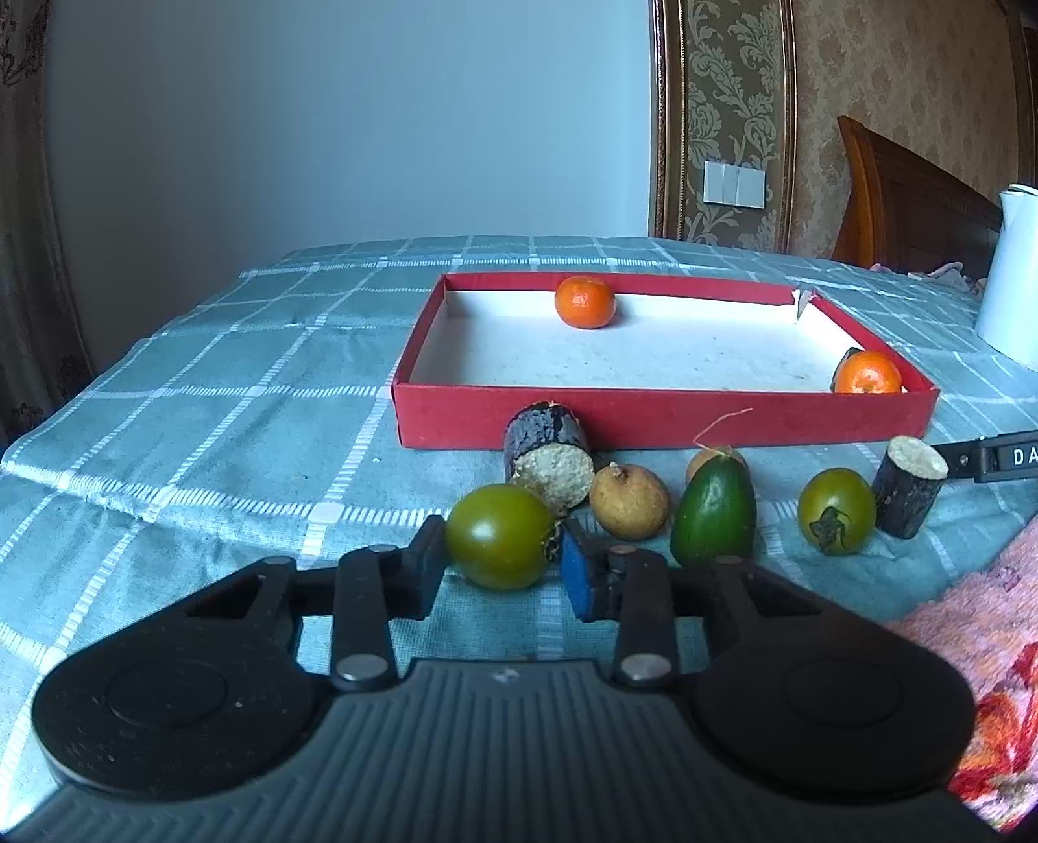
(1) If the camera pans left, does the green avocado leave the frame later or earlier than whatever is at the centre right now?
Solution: Earlier
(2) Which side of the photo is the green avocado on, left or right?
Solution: Right
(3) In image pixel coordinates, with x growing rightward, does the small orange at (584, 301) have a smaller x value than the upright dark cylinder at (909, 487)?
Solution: Yes
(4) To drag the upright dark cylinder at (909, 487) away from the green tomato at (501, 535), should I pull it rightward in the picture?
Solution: Yes
